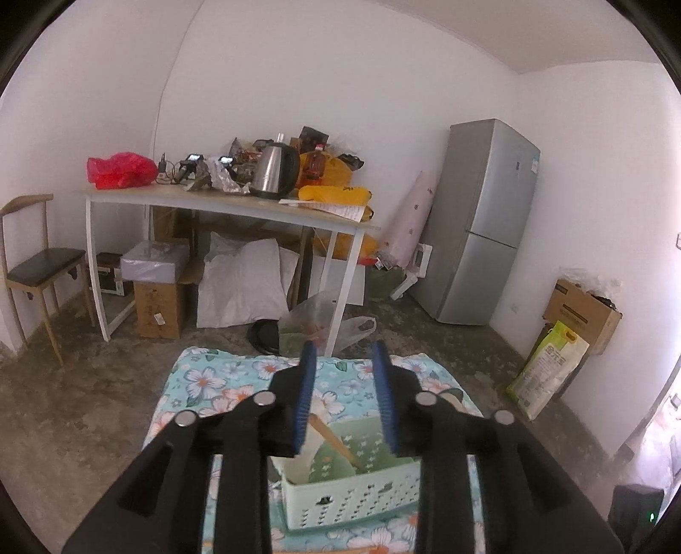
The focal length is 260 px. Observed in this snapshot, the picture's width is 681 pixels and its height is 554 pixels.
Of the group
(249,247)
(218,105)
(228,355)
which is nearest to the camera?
(228,355)

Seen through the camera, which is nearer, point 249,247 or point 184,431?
point 184,431

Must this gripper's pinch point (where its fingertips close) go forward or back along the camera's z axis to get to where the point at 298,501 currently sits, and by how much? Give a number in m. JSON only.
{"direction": "forward", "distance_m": 0.029}

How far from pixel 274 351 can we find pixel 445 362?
3.334 ft

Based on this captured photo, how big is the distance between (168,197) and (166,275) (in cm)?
39.8

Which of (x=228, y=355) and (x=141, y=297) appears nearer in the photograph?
(x=228, y=355)

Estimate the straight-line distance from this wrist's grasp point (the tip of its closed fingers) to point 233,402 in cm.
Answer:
31.0

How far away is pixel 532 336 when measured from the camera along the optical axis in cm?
162.7

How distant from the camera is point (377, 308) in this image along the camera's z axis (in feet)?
6.409

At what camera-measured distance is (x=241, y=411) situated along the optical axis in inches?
2.92

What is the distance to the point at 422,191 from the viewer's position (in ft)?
6.624

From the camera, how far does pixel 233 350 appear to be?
1.155m

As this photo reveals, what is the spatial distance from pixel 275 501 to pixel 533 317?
212.4cm

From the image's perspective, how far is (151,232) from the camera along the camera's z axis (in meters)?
1.345

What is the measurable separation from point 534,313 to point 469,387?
0.931m

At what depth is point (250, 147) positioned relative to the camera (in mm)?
1514

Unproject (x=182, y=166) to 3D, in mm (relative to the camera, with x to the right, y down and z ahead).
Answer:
(-787, -601, 1029)

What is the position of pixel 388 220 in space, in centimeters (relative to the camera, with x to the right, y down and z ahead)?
(40.9, -56.8, 217.6)

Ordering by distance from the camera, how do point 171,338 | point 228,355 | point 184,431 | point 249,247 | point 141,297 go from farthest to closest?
point 249,247 > point 171,338 > point 141,297 > point 228,355 > point 184,431

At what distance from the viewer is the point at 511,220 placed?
1649 mm

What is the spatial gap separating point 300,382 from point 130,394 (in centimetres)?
107.3

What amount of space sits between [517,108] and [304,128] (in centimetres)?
218.0

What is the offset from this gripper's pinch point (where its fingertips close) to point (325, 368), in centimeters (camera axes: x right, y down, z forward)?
(-2.9, 12.1, 35.8)

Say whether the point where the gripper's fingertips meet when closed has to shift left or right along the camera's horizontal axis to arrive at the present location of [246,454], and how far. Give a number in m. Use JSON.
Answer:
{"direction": "left", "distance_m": 0.025}

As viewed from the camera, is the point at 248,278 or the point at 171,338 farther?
the point at 248,278

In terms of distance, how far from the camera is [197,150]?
1.659m

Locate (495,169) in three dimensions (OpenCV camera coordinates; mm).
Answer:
(1081, -823, 1466)
